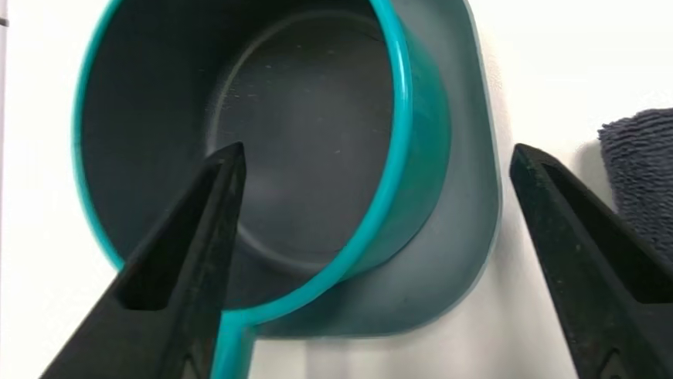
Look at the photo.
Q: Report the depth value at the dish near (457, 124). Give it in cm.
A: It's roughly 16.8 centimeters from the lens.
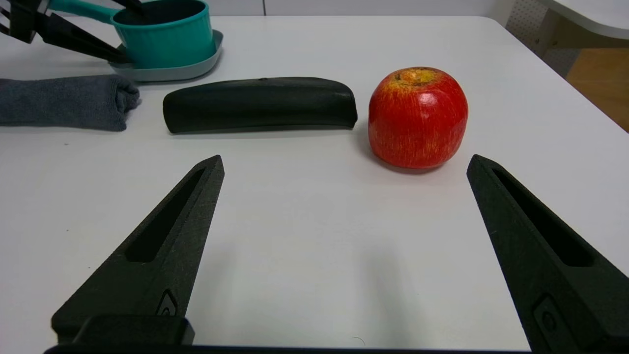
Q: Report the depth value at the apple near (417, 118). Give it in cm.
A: It's roughly 23.0 centimeters from the lens.
